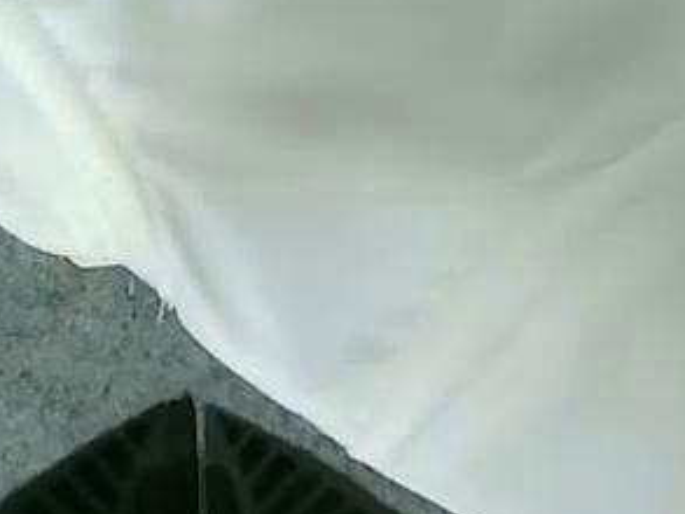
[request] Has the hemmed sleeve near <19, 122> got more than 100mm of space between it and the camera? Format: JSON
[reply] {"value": true}
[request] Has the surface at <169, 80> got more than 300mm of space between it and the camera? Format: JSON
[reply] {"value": false}
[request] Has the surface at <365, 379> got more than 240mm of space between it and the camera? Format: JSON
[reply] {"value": false}
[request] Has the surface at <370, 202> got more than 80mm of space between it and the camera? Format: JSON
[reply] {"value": true}
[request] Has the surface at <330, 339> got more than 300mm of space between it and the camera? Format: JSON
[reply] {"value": false}
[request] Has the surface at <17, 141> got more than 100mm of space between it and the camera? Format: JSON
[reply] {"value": true}
